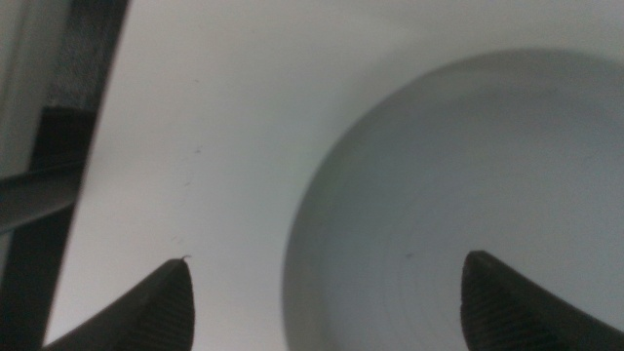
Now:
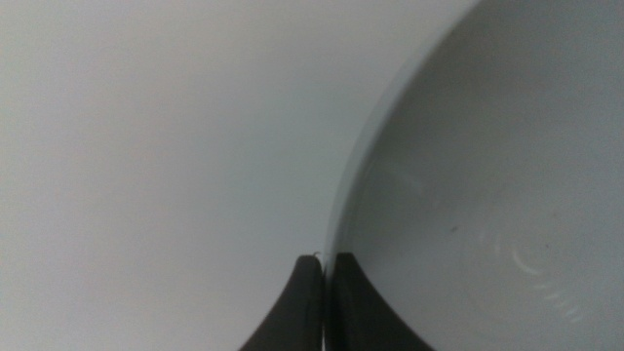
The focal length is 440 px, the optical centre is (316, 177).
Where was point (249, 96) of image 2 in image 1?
out of view
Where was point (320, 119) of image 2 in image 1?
out of view
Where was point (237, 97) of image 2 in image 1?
out of view
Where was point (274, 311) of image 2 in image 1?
on the gripper
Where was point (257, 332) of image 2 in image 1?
on the gripper
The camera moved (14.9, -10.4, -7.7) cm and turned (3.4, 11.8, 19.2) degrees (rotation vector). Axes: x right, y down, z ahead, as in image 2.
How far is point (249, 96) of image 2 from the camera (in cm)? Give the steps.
In image 1: out of view, so can't triangulate
Depth by eye ≈ 28.5 cm
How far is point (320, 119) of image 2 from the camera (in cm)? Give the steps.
In image 1: out of view, so can't triangulate
Depth by eye ≈ 29.5 cm
